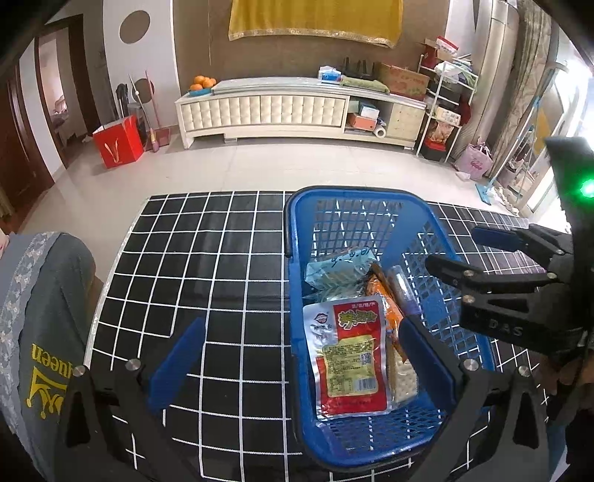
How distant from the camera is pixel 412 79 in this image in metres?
1.105

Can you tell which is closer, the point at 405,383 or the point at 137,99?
the point at 405,383

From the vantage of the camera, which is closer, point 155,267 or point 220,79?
point 155,267

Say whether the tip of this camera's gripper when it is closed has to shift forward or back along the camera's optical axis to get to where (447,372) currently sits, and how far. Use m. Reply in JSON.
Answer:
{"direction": "back", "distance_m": 0.068}

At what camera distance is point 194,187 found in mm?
1141

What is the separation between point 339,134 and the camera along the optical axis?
1431 mm

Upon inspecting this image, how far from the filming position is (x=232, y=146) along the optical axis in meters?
1.410

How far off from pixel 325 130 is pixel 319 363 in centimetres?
151.7

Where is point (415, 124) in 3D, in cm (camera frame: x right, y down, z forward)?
(85.1, -92.0, 134.8)

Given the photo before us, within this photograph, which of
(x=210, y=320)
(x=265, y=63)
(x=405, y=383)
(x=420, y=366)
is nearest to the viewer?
(x=420, y=366)

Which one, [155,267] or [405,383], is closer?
[405,383]

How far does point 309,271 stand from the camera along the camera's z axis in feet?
0.830

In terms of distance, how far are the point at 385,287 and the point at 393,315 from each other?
0.136 ft

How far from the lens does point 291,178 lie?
3.942 ft

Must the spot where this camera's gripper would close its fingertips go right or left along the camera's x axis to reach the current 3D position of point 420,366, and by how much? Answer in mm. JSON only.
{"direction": "right", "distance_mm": 54}

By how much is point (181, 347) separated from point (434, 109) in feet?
5.952

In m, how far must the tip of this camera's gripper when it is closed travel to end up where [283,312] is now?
0.174

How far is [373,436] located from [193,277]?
332 millimetres

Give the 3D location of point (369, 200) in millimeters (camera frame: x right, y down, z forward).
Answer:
(81, -57, 259)

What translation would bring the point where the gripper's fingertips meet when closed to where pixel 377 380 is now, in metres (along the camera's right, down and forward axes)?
(0.083, 0.109, 0.078)

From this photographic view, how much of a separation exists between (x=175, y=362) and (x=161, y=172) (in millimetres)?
1553

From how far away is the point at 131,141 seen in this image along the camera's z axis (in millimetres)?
1224

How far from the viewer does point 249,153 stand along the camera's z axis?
1351mm

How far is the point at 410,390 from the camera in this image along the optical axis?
210 mm

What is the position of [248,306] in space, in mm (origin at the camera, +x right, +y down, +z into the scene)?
(-72, 79, 297)

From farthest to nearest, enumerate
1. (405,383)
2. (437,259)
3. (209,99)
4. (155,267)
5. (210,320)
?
(209,99)
(155,267)
(210,320)
(405,383)
(437,259)

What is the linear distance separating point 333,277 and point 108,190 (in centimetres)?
171.0
